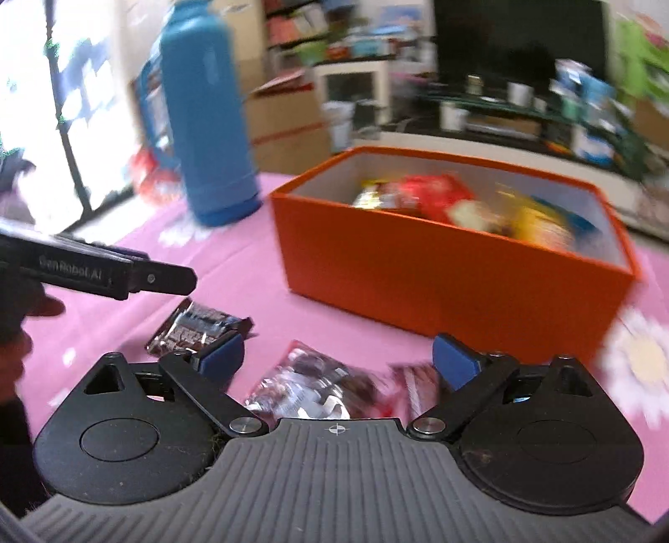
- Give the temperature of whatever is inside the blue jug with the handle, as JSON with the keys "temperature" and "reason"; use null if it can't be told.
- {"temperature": null, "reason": "The photo can't show how hot or cold the jug's contents are."}
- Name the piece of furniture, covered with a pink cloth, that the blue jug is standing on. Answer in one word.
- Table
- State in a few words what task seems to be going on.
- Putting wrapped snacks into a box, apparently
- Would you say the red pack near (414, 388) or the surface at (265, 62) is farther from the camera? Format: JSON
- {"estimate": "surface at (265, 62)"}
